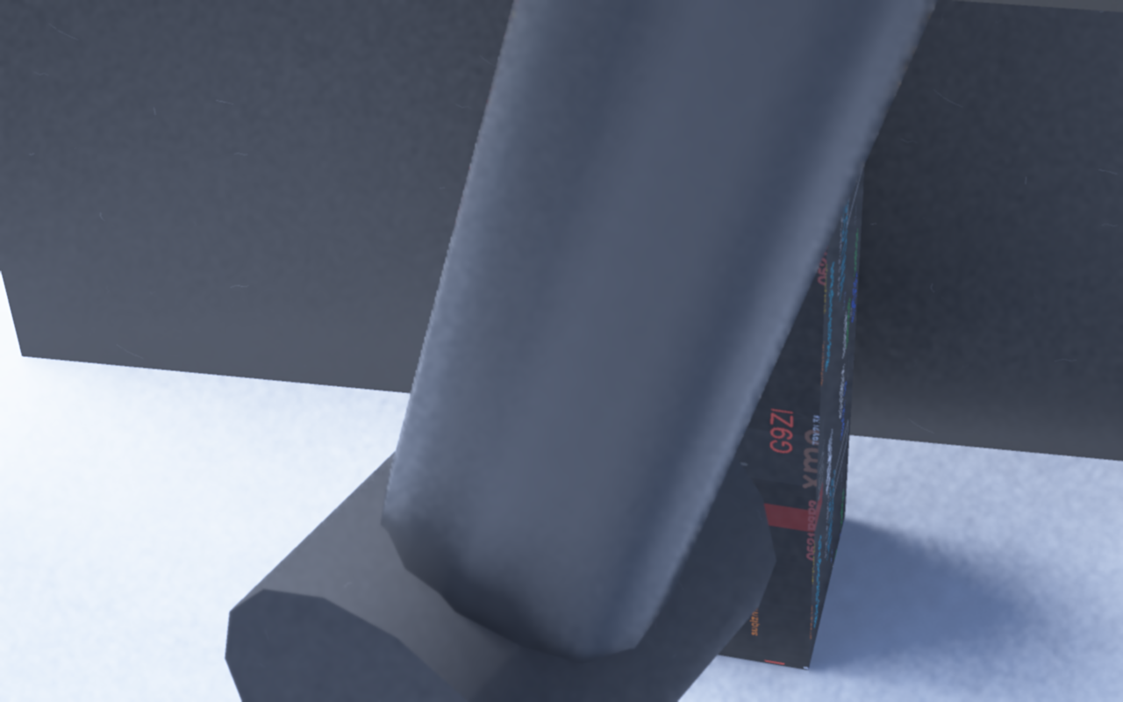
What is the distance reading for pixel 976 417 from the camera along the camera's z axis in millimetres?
807

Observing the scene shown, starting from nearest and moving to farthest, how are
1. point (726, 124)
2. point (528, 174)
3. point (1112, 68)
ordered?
point (726, 124)
point (528, 174)
point (1112, 68)

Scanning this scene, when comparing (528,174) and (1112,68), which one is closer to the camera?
(528,174)

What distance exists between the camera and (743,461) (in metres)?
0.699

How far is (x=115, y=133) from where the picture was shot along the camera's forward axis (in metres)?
0.788

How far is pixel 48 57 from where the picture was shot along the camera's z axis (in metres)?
0.772

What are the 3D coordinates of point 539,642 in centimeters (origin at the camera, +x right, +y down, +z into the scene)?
(-0.4, 5.3, 47.4)

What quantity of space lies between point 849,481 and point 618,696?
327 mm

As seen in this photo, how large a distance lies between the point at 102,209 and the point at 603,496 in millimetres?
409

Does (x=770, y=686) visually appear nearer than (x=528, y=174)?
No

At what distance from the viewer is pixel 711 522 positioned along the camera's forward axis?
0.508m

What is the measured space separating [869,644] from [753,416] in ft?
0.351

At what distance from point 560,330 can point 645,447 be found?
31mm

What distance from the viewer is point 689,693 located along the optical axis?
29.46 inches

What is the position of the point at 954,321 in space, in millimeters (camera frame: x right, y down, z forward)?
(118, -9, 782)

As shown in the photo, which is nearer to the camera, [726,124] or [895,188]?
[726,124]

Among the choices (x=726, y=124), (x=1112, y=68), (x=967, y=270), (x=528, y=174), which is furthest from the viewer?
(x=967, y=270)

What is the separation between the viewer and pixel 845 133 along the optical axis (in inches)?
14.67

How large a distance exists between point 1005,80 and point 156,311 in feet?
0.944

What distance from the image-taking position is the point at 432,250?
79.8cm

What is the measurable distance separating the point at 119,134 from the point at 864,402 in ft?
0.802

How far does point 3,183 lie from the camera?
81.0 cm

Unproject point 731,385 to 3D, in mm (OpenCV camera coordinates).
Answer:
(28, 6, 420)
